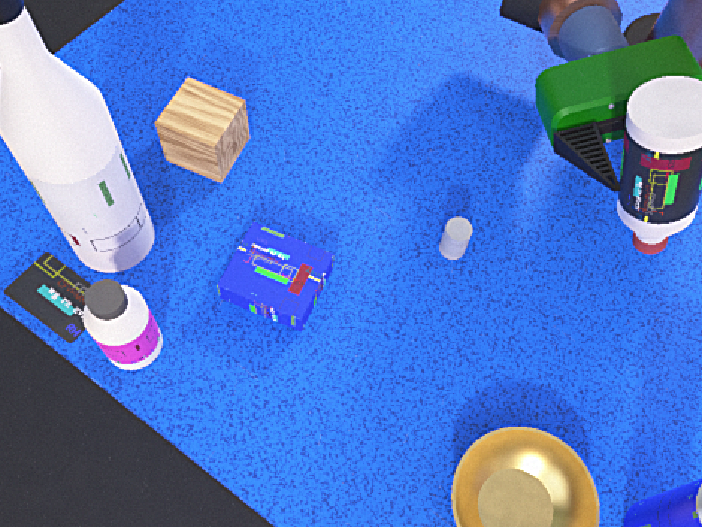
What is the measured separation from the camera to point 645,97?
0.512 m

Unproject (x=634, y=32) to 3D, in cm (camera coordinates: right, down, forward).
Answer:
(32.8, -26.7, 81.1)

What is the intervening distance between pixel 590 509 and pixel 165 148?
1.702 ft

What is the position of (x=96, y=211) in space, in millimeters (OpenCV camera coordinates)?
(-207, -42, 582)

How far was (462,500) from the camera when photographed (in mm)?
577

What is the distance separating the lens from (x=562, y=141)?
1.972 ft

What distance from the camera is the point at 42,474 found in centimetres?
132.5

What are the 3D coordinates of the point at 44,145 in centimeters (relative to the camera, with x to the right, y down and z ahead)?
(-21.5, -8.2, 50.4)

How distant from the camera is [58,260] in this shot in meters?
0.676

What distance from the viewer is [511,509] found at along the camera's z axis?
0.588 m

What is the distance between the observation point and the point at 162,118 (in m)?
0.681

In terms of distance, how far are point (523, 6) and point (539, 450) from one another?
436mm

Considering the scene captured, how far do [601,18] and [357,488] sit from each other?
480mm

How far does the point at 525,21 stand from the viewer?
28.83 inches

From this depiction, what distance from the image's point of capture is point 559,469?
1.947 feet

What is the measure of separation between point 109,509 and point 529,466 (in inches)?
37.93
